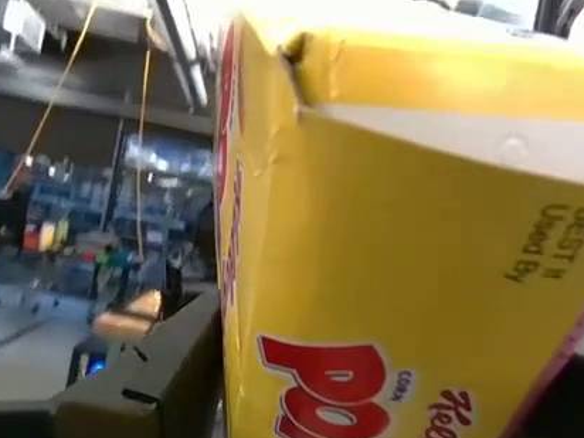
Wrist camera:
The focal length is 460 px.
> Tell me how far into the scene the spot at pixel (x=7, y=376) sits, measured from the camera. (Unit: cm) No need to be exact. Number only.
267
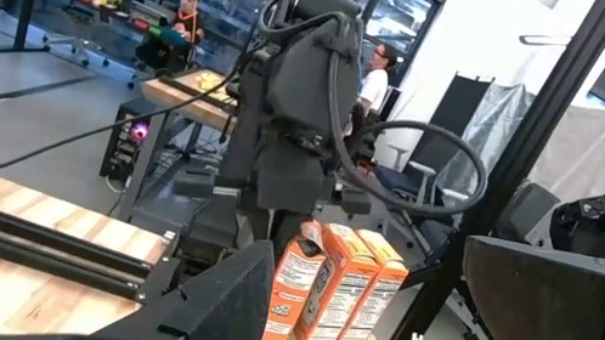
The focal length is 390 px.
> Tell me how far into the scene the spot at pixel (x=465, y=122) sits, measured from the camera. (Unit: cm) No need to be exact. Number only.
353
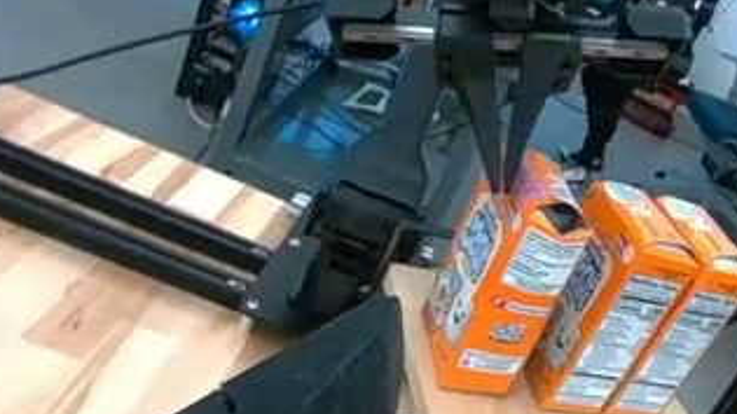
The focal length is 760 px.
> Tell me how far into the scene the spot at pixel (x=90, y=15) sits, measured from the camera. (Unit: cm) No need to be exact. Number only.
299
